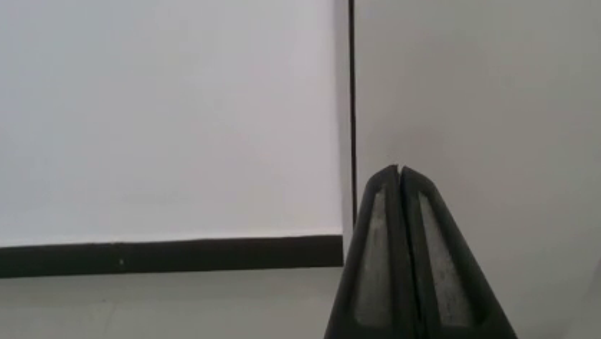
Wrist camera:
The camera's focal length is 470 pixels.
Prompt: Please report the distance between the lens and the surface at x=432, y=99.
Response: About 30.2cm.

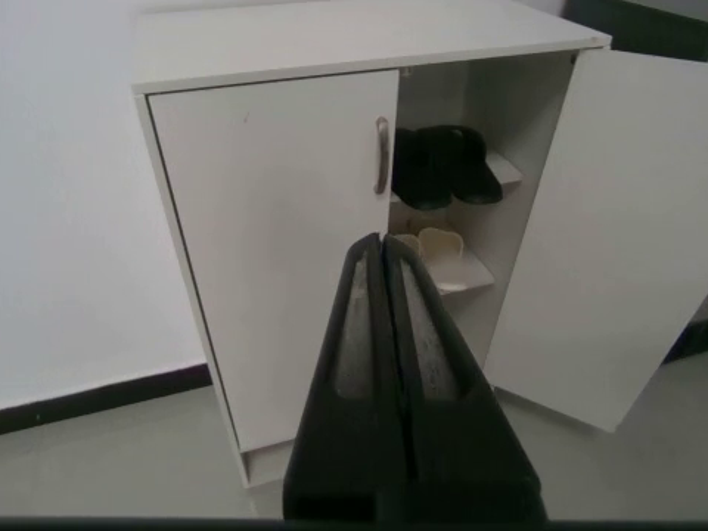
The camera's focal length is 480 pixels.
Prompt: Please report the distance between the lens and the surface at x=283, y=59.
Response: About 42.3cm.

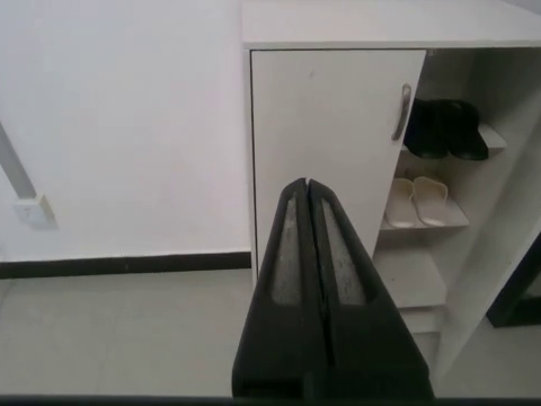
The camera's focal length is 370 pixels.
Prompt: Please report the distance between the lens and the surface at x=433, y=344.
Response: About 91.9cm.

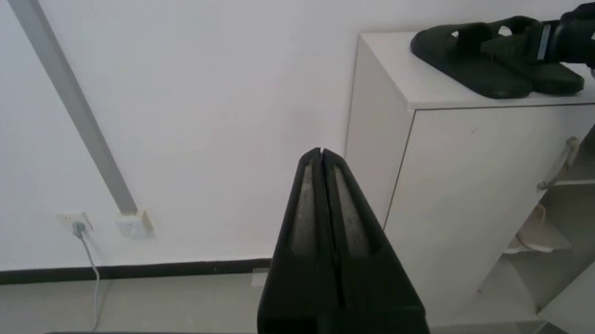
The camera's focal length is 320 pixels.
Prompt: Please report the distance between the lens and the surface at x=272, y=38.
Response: About 54.2cm.

